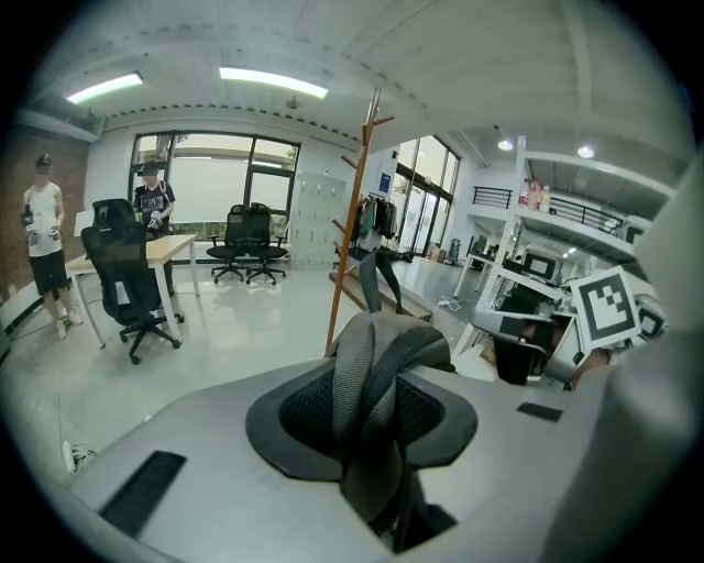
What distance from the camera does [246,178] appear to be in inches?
101.87

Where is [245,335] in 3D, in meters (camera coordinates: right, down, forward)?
(-1.024, 0.522, 1.352)

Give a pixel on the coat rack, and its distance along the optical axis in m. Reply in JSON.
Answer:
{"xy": [348, 232], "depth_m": 0.708}

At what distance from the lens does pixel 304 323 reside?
66.86 inches

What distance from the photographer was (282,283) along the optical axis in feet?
8.128

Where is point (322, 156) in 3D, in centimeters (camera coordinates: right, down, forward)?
(-66.9, -256.2, 293.9)

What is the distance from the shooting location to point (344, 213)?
3600mm

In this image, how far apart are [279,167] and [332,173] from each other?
1102 millimetres

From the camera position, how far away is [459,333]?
1703 millimetres

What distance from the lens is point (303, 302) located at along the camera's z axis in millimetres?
2071

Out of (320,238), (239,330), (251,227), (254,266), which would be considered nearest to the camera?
(239,330)

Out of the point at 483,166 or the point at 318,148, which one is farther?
the point at 483,166

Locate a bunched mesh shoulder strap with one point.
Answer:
[363,364]

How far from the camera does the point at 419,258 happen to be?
17.503 ft

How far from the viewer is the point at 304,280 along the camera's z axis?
271.9 centimetres

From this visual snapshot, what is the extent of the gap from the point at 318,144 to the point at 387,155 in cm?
176.1

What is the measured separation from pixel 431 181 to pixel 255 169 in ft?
17.067

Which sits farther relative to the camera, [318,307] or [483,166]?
[483,166]

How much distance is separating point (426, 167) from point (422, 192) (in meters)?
0.860
